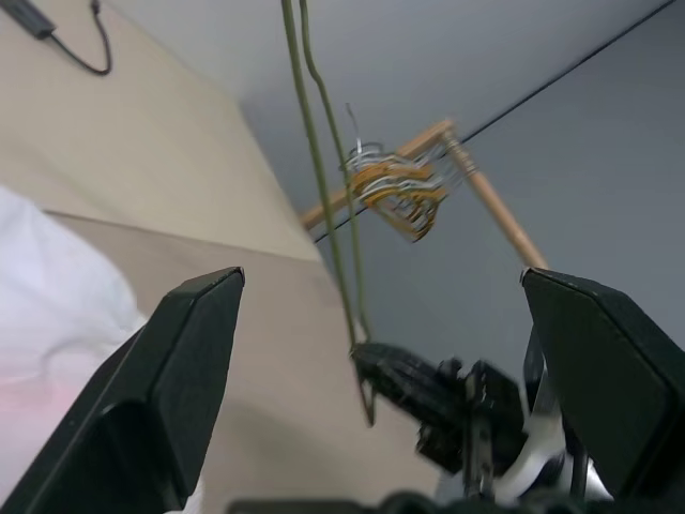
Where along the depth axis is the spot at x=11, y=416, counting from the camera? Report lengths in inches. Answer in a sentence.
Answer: Looking through the camera, the spot at x=11, y=416 is about 6.8 in away.
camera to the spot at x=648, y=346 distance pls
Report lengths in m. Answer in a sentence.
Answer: From the viewpoint of this photo, the spot at x=648, y=346 is 0.067 m away.
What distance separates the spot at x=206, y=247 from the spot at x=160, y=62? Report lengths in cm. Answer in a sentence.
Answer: A straight line from the spot at x=206, y=247 to the spot at x=160, y=62 would be 36.9 cm long.
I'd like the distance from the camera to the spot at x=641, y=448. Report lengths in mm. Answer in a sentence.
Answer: The estimated depth of the spot at x=641, y=448 from the camera is 66 mm.
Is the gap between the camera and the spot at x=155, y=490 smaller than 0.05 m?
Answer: No.
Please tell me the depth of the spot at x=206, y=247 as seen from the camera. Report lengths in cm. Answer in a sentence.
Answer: The spot at x=206, y=247 sits 42.8 cm from the camera.
